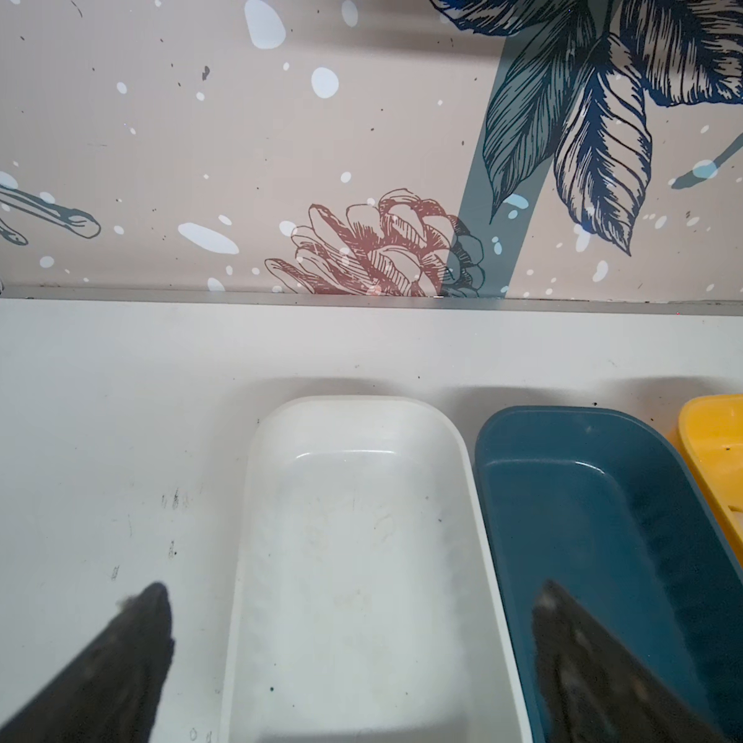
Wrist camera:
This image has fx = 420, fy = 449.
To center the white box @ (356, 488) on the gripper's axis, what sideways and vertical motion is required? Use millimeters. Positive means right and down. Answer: [6, 162]
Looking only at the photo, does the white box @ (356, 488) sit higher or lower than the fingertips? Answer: higher
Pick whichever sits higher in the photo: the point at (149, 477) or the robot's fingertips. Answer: the point at (149, 477)
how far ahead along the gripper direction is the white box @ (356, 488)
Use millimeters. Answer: 210
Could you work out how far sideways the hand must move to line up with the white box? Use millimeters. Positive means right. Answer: 6
